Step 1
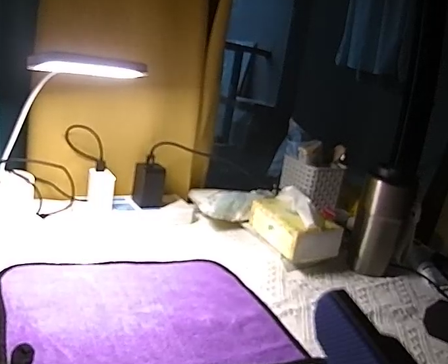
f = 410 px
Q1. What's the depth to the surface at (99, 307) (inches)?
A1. 15.9

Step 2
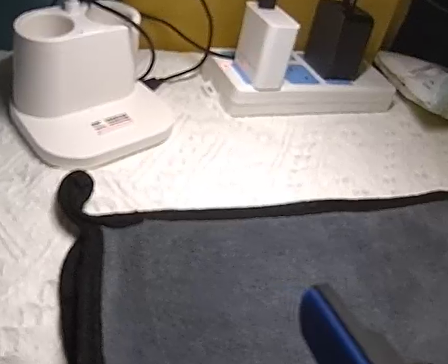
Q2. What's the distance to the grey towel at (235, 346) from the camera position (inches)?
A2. 6.8

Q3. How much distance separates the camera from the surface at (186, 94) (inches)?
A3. 13.0

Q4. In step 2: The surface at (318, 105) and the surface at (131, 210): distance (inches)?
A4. 8.1

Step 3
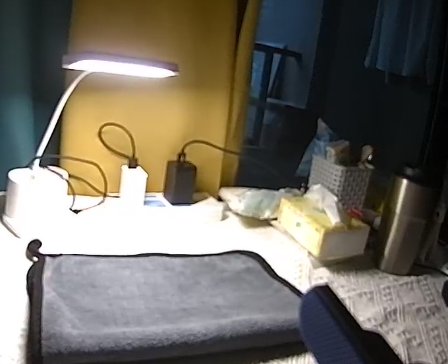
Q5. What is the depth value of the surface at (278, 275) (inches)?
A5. 20.3

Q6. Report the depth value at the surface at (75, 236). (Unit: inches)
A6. 21.1

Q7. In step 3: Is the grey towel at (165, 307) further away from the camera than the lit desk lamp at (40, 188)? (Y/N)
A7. N

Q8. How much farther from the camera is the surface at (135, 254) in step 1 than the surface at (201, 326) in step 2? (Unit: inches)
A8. 14.3

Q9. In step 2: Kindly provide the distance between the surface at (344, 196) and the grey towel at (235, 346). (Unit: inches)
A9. 5.9

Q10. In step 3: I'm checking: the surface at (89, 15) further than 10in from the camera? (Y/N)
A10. Y

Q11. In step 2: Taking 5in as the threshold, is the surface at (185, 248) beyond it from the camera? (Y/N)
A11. Y

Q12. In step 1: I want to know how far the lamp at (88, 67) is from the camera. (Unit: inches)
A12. 15.9

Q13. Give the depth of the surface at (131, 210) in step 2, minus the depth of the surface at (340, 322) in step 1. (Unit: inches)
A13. 4.8

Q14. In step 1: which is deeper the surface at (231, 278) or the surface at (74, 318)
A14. surface at (231, 278)

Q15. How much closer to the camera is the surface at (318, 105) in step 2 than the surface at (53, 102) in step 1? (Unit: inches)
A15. 8.5

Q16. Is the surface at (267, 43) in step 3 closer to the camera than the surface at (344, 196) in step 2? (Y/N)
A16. N

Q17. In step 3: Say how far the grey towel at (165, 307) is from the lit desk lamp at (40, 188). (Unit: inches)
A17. 10.1

